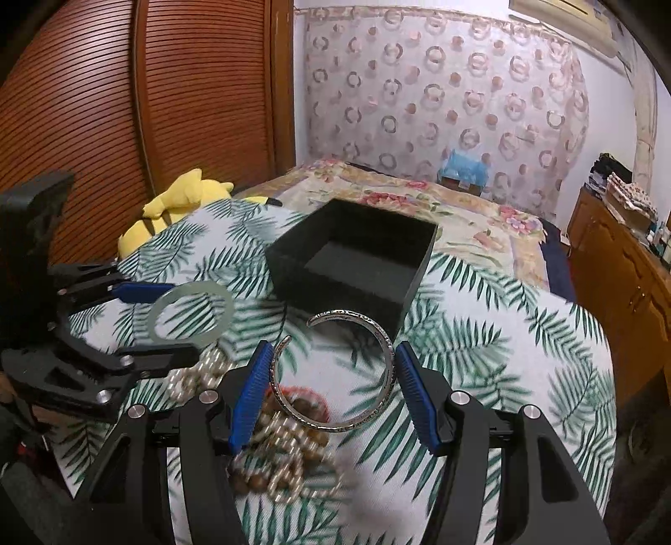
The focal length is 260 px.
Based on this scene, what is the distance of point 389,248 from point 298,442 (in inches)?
8.85

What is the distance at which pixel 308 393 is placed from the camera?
172mm

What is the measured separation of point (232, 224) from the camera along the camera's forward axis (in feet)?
1.23

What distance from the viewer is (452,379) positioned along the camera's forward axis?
185 millimetres

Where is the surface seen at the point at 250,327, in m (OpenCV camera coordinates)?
(-0.078, 0.042, 0.230)

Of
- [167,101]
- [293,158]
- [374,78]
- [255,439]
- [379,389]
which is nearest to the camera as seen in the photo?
[255,439]

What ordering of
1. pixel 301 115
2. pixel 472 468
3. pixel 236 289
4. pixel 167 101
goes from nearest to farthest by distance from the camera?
pixel 472 468 → pixel 236 289 → pixel 167 101 → pixel 301 115

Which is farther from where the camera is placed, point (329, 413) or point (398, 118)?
point (398, 118)

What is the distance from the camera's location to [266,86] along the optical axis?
1.01m

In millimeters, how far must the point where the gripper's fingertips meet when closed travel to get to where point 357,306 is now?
75

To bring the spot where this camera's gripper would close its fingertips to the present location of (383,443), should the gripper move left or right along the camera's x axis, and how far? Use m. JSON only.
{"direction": "right", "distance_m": 0.033}

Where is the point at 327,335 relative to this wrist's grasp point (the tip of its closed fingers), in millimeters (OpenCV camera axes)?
(-7, 9, 94)

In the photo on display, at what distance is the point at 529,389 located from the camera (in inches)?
6.53

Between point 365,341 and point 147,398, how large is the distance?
0.670 feet

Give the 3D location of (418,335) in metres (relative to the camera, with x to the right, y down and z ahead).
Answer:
(0.075, 0.047, 0.220)

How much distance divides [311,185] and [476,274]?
105.7 cm

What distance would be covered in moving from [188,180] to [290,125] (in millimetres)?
1790

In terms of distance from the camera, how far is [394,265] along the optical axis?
0.957 feet

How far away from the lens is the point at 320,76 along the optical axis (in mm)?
1668

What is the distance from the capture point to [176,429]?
6.1 cm

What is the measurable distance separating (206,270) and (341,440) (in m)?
0.25

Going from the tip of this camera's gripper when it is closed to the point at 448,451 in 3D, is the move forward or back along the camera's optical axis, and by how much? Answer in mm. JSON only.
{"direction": "back", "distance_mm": 70}

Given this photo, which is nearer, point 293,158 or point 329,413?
point 329,413

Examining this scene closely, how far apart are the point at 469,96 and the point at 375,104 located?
737 mm

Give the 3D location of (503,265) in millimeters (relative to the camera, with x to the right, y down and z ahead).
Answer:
(586, -60, 760)

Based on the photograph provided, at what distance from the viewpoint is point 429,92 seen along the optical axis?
1.43m

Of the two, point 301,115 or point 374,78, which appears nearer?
point 374,78
